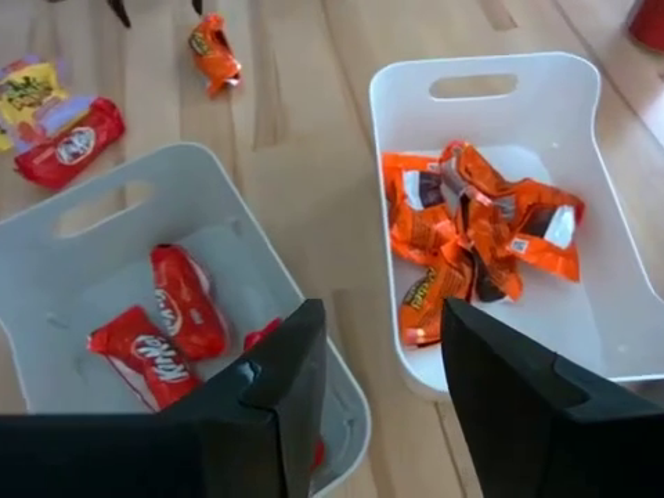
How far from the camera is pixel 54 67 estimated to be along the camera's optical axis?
16.06 inches

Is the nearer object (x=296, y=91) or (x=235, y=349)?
(x=235, y=349)

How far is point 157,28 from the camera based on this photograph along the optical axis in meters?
0.424

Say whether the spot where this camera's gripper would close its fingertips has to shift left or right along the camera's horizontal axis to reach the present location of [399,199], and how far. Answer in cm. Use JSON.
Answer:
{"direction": "right", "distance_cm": 2.7}

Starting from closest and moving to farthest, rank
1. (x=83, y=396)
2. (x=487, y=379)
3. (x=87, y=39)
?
(x=487, y=379) → (x=83, y=396) → (x=87, y=39)

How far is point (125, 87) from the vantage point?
39.1 centimetres

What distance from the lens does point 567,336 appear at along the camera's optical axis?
265mm

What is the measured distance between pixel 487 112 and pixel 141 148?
10.28 inches

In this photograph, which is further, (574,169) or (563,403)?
(574,169)

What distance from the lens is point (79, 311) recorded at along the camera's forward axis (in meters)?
0.294

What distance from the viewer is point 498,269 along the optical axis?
10.55 inches

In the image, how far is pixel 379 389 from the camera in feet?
0.869

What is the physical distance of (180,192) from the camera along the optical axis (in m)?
0.279

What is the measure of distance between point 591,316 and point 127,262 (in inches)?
11.64

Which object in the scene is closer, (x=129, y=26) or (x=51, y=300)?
(x=51, y=300)

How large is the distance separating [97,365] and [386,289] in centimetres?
18.3

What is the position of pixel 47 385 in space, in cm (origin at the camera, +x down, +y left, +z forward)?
(7.1, 14.7, 23.9)

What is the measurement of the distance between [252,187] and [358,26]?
7.52 inches

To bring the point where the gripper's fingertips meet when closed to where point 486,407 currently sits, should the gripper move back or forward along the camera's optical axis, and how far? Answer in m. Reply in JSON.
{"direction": "back", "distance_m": 0.026}

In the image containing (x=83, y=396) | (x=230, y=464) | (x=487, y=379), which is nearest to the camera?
(x=230, y=464)

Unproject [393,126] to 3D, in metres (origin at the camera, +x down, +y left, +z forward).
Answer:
(-0.083, -0.042, 0.305)

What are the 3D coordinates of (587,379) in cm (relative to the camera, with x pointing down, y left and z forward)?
(2.0, -3.9, 6.7)

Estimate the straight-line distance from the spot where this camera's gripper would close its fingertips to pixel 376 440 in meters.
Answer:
0.169

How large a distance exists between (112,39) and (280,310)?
1.041ft

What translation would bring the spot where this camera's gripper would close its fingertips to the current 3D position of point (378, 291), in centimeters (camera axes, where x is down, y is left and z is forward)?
(0.9, -1.5, 18.4)

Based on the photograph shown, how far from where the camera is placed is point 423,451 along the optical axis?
0.813 ft

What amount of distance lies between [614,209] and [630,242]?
0.074 ft
